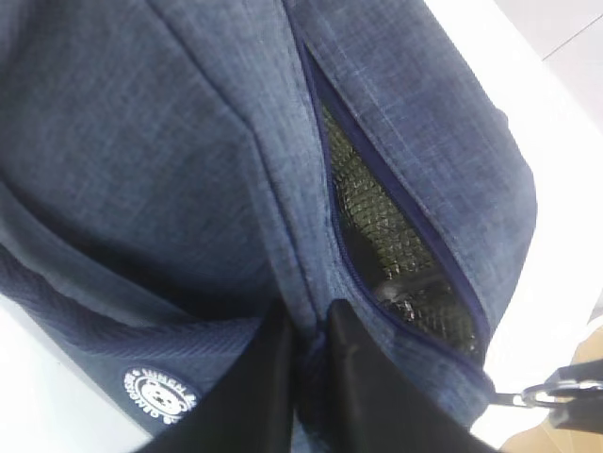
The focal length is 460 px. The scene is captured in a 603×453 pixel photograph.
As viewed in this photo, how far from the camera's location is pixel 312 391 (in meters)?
0.101

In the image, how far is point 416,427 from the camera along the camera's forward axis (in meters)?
0.066

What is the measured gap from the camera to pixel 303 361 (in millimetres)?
101

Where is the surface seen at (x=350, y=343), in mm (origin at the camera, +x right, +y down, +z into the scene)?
(10, 26, 92)

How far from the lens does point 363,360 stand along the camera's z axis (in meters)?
0.087

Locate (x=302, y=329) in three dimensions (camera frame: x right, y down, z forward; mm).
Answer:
(0, 26, 100)

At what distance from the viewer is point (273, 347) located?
9.0 cm

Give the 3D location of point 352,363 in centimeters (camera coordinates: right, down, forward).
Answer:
(0.9, 2.8, 8.5)

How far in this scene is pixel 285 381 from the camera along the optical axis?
8.5 centimetres

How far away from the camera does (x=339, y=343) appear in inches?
3.65

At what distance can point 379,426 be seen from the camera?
67 millimetres

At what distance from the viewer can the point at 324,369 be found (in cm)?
10.2
